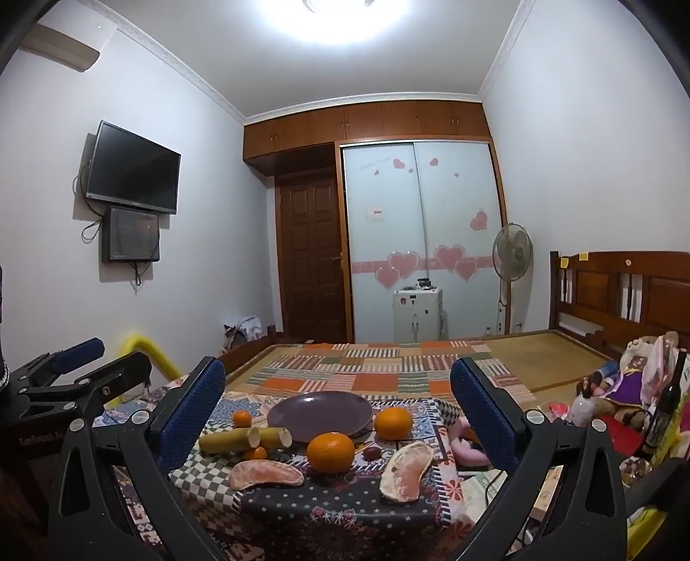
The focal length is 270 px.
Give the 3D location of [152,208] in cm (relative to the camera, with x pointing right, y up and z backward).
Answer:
(-109.2, 46.0, -125.4)

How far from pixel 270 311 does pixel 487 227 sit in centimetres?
251.3

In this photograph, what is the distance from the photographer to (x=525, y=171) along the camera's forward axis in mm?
1539

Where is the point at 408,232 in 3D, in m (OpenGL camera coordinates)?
(0.626, 0.474, -2.272)

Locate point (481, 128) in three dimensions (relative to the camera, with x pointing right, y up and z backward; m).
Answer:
(1.409, 1.544, -2.000)

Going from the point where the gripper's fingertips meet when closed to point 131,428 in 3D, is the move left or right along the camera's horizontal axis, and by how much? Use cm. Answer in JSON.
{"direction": "left", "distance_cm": 6.6}

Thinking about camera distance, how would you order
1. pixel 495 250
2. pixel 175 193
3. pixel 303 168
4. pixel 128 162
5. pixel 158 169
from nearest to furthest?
pixel 128 162 → pixel 158 169 → pixel 175 193 → pixel 495 250 → pixel 303 168

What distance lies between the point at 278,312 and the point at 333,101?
2479mm

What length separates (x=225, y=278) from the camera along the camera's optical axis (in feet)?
7.21

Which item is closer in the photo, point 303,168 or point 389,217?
point 389,217

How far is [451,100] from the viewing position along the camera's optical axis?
79.28 inches

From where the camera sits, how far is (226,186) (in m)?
2.22

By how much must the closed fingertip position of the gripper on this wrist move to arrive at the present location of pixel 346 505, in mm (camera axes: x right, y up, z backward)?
(10, -227, -111)

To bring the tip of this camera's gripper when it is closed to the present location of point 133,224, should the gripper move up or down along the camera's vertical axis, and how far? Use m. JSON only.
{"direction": "up", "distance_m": 0.376}

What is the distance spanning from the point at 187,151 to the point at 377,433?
7.006ft

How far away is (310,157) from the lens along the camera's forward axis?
103.63 inches

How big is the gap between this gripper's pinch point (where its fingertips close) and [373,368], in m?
1.13

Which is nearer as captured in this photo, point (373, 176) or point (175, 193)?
point (175, 193)

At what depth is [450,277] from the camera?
2206 millimetres

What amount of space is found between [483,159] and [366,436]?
256.4 cm

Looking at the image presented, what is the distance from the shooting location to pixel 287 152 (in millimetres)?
2451

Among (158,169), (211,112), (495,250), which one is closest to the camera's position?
(158,169)

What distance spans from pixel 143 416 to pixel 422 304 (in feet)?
6.47

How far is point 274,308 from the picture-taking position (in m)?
3.18

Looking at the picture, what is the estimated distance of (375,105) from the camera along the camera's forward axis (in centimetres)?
217.8

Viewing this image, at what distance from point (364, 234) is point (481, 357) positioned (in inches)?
60.82

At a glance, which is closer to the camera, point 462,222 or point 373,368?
point 373,368
